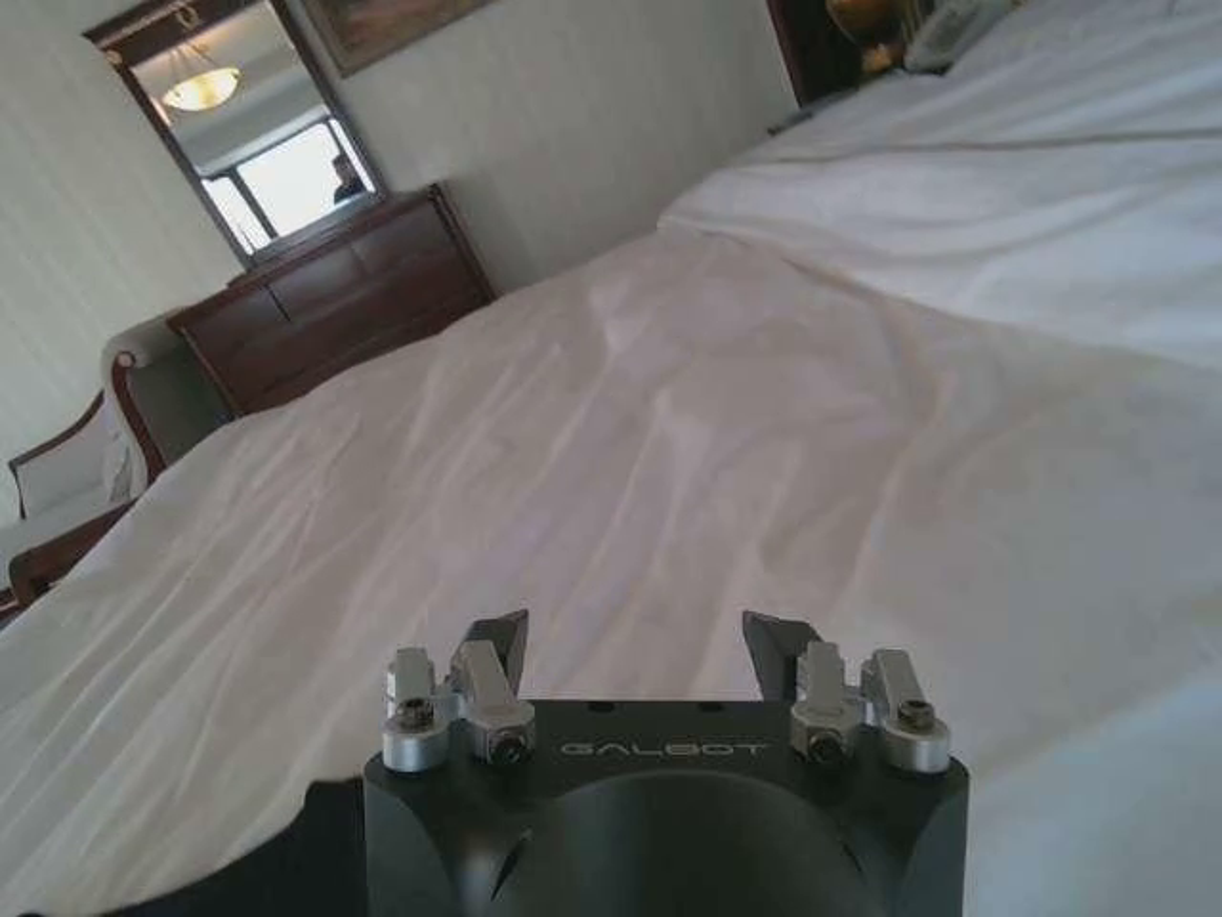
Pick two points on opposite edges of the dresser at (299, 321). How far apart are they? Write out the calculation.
True span ≈ 112.1 cm
Edges: (205, 369), (464, 239)
Apparent span = √((464 − 205)² + (369 − 239)²) = 290 px
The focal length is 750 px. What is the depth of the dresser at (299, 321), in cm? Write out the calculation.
Depth = focal length × true span / apparent span = 750 × 112.1 / 290 = 289.9 cm
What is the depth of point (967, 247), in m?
0.61
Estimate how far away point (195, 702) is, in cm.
54.8
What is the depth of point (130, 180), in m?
2.98
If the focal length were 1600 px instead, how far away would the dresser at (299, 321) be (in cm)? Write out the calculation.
Depth = focal length × true span / apparent span = 1600 × 112.1 / 290 = 618.5 cm
